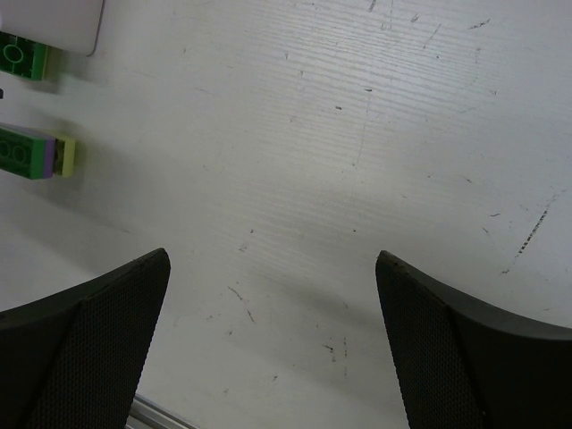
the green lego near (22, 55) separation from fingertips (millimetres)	284
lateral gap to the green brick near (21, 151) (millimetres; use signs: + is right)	-199
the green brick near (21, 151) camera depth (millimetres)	267
